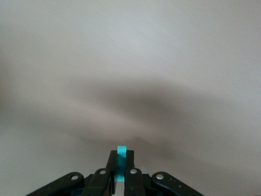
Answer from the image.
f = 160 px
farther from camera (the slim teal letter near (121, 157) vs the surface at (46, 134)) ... The surface at (46, 134)
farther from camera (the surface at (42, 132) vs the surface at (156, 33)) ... The surface at (42, 132)
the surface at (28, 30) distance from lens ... 19.3 cm
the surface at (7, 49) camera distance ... 20.0 cm
